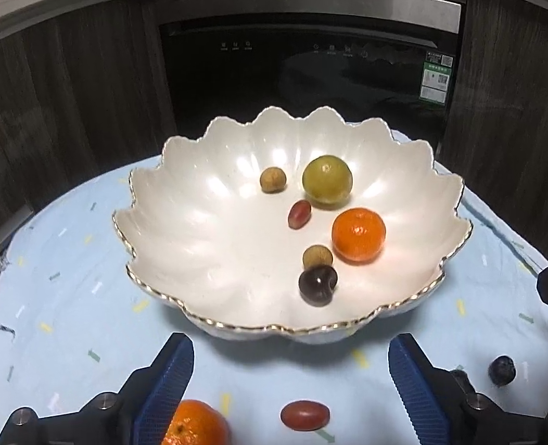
What is the depth value of the blueberry at 500,369, in centimeters? Leave out the unit. -> 16.1
depth from camera for the dark cherry at 318,284
In centimeters, please. Leave out the unit. -> 21.7
How much distance separates the camera from the green fruit at 326,179, in centimeters? Leave out the unit. -> 28.8
Find the depth of the red grape at 305,416. In centimeters, please. Leave out the unit. -> 15.9
How far into the scene is the white scalloped bowl at 189,232, counting from the camera, in centimeters? Leave out the unit. -> 28.7
Next: pixel 155,275 or pixel 187,6, which is closer to the camera? -> pixel 155,275
Seen from the camera, which is farther off, the dishwasher at 309,66 or pixel 216,277? -> dishwasher at 309,66
